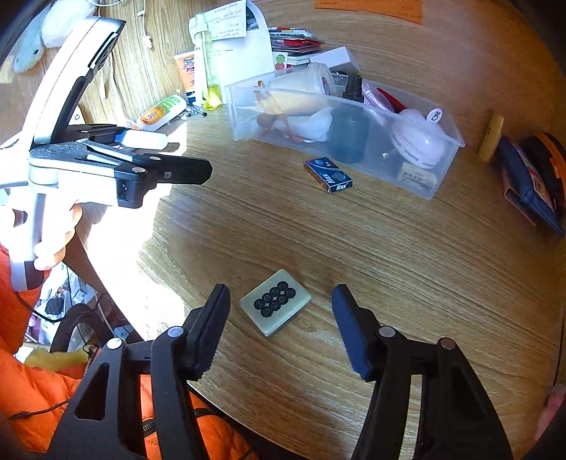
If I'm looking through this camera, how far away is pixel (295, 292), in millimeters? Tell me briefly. The depth of pixel (295, 292) is 117 millimeters.
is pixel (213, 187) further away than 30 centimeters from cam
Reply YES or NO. NO
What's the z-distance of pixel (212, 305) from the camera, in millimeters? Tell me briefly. From the lens, pixel (212, 305) is about 90 millimeters away.
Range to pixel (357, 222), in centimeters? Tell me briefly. From the lens, pixel (357, 222) is about 17.0 centimeters away.
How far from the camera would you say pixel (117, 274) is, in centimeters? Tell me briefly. From the viewpoint of this photo, pixel (117, 274) is 14.5 centimeters away.
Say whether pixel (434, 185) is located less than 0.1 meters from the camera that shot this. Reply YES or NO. NO
